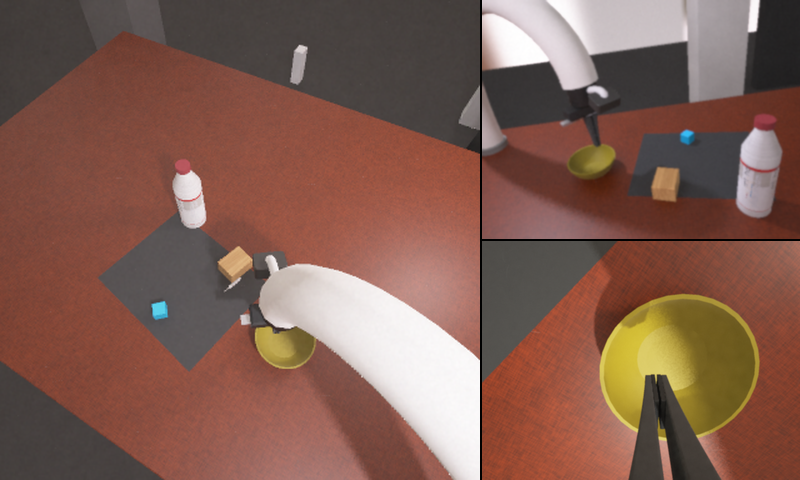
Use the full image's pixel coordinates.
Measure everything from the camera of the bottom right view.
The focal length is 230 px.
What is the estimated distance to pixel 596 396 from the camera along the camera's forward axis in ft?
0.714

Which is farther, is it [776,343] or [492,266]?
[776,343]

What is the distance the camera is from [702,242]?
17.3cm

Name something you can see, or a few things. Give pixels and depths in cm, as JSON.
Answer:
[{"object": "bowl", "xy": [689, 358], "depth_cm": 20.1}]

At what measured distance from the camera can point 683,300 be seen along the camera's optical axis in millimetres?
156

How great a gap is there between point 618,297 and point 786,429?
0.213 m

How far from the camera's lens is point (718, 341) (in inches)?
7.36

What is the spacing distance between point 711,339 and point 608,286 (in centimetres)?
9.4

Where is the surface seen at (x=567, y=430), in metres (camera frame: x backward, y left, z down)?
(-0.230, 0.074, 0.070)

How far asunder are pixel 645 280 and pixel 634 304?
2.1 centimetres

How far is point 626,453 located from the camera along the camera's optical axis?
24.2cm

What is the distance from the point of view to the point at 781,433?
23.6cm

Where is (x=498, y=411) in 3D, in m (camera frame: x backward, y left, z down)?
(-0.221, 0.137, 0.049)

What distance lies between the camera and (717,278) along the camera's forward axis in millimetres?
182

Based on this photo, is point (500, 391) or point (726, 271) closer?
point (726, 271)

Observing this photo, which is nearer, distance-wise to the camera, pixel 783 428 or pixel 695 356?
pixel 695 356

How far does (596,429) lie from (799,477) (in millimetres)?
234

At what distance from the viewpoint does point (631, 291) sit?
0.604 feet
